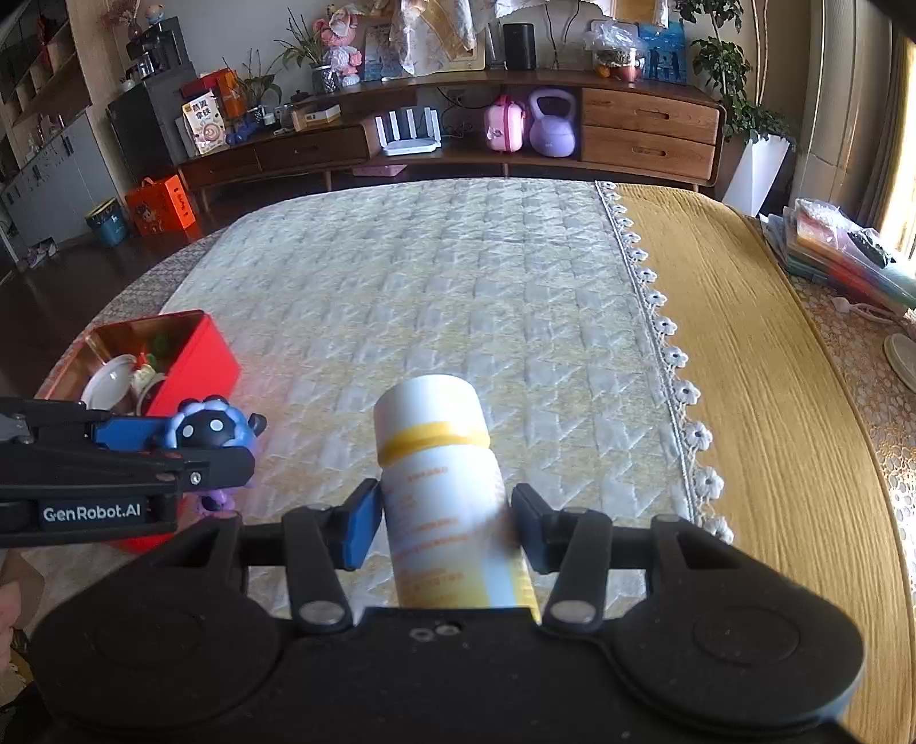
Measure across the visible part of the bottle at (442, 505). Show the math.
True span ≈ 3.7 cm
Edges: (385, 518), (505, 492)
Apparent span = √((505 − 385)² + (518 − 492)²) = 123 px
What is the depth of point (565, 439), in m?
0.25
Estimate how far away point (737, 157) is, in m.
1.09
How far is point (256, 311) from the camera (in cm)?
38.0
